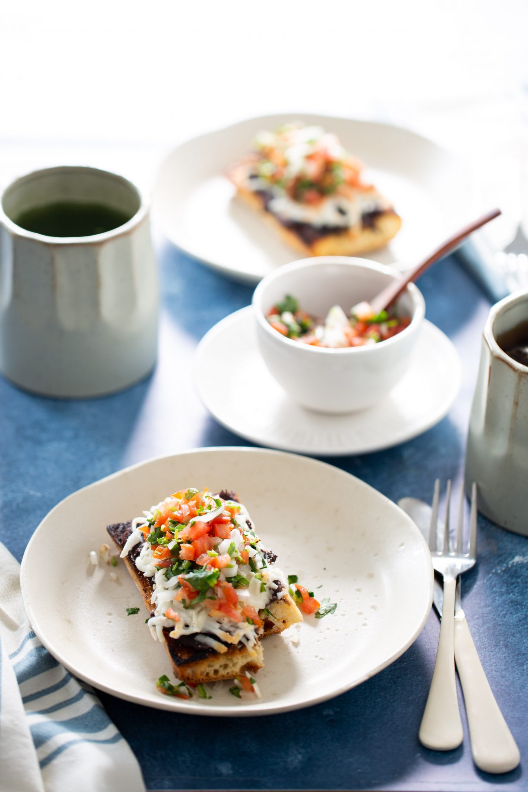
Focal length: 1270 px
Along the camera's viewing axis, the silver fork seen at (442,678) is 65.6 centimetres out.
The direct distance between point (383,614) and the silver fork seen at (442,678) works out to 4.7 centimetres.
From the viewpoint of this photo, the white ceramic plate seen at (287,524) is 74.0 centimetres away.
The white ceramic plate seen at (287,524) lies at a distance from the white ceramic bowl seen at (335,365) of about 10.5 centimetres.
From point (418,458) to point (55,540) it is 24.0 centimetres.
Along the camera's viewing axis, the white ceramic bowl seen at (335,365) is 77.7 centimetres out.
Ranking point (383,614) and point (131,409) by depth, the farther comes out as point (131,409).
